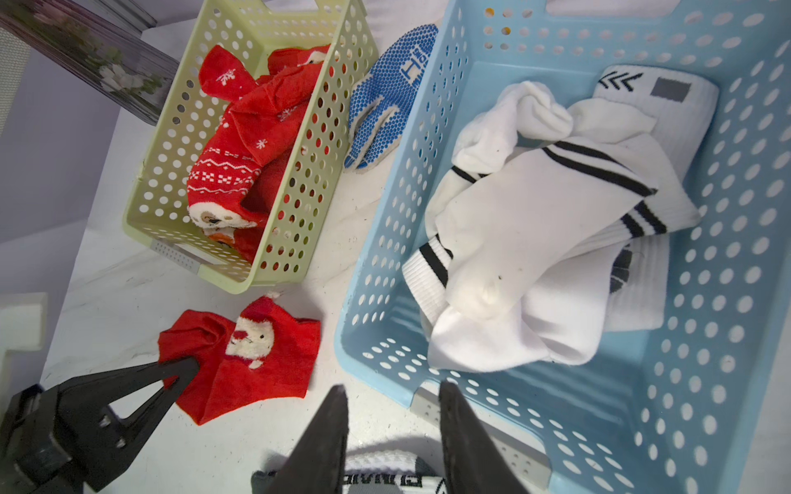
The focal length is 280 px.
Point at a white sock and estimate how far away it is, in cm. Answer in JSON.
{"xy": [509, 225], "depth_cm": 18.2}
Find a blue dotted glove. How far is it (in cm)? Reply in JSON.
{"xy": [383, 95], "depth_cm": 30.7}
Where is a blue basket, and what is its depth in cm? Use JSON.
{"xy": [641, 420], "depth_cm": 18.4}
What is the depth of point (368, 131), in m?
0.296
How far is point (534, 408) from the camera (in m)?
0.208
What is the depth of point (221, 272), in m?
0.251
